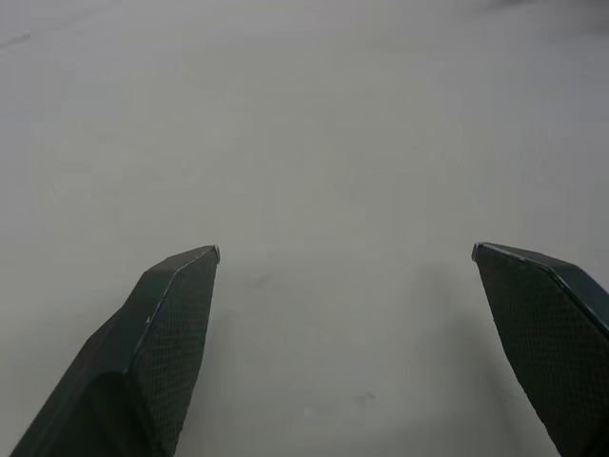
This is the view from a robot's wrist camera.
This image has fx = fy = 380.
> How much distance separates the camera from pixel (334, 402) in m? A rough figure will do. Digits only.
0.09
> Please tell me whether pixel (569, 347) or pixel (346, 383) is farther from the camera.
pixel (346, 383)
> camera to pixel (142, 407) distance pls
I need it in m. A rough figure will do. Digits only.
0.06
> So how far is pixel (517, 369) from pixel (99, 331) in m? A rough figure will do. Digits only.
0.08
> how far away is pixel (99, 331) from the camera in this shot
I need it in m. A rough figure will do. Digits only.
0.06
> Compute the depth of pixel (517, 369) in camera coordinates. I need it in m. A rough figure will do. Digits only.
0.08
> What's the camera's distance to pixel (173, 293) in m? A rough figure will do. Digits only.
0.07
